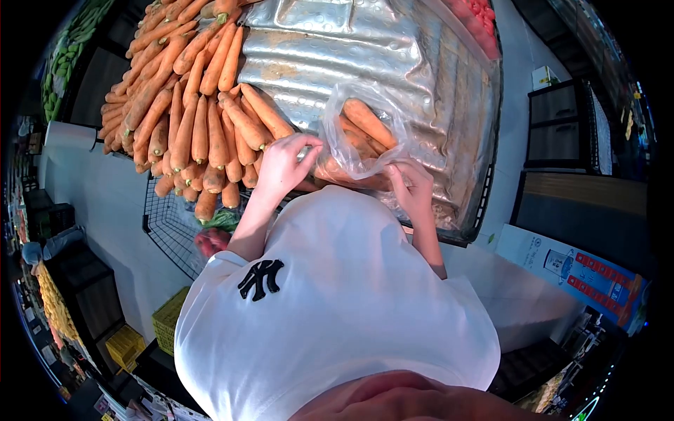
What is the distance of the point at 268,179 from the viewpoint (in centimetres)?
34.2

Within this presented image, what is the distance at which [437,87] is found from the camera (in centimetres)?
44.1

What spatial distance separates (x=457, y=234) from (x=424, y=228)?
39.7 centimetres

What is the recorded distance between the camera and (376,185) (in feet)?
1.747

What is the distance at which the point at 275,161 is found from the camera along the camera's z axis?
0.331 m

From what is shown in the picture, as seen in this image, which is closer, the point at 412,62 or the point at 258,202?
the point at 258,202

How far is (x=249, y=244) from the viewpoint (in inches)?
14.52

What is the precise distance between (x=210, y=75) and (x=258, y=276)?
48.9 cm

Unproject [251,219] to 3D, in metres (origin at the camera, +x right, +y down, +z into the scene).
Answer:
(-0.145, 0.019, 0.360)

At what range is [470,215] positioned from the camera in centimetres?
65.5

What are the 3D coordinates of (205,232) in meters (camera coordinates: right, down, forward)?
(-0.659, 0.124, 0.963)

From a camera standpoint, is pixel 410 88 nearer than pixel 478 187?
Yes

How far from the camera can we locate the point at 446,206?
2.119 feet

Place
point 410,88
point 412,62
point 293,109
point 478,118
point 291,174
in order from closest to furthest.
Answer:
point 291,174 → point 412,62 → point 410,88 → point 293,109 → point 478,118

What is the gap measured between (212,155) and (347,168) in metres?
0.309

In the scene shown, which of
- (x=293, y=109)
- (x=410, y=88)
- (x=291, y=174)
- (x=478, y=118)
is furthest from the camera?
(x=478, y=118)

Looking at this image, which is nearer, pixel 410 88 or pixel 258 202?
pixel 258 202

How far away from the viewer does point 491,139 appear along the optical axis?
595mm

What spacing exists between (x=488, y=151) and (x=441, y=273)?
490 mm

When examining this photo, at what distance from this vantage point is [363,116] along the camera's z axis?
0.448 meters

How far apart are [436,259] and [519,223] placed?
1.940 meters

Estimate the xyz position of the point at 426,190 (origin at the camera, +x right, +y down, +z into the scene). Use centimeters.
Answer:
(15.6, -3.1, 34.4)

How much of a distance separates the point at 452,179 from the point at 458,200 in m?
0.090
